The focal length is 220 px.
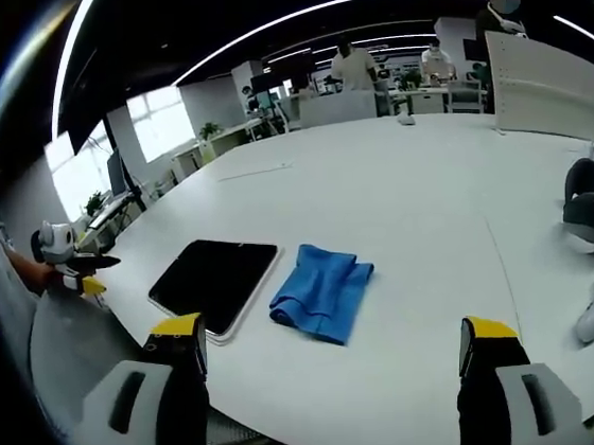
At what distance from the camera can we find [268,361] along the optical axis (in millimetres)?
183

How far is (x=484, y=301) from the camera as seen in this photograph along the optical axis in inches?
5.87

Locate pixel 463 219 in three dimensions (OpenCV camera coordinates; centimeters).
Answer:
(23.2, -0.3, 25.0)

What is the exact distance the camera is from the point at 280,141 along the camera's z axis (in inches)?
41.38

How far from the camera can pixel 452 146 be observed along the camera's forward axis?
0.47m

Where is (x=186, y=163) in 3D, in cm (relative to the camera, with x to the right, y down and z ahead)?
(-243.2, -125.3, 429.7)

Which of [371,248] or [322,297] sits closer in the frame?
[322,297]

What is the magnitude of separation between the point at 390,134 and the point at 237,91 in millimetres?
6230

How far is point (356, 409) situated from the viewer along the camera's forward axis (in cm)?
12.3

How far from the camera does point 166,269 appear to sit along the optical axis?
0.38 m

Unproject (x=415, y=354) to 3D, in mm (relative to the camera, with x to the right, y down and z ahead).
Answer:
(96, 113, 144)

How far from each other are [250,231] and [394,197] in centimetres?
25.9

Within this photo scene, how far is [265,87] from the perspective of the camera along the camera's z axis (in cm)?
333.4

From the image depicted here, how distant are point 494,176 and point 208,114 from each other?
6177 mm

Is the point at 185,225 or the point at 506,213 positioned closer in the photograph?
the point at 506,213

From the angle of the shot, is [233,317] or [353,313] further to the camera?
[233,317]

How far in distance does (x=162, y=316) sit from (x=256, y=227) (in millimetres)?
230

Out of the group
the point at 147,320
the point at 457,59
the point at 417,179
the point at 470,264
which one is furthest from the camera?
the point at 457,59

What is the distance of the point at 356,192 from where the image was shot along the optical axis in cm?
40.2

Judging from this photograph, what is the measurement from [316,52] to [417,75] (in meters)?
3.38

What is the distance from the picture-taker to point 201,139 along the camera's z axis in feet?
14.41

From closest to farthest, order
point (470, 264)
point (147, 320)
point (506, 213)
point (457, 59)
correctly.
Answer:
point (470, 264) < point (506, 213) < point (147, 320) < point (457, 59)

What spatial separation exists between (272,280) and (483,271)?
0.26m
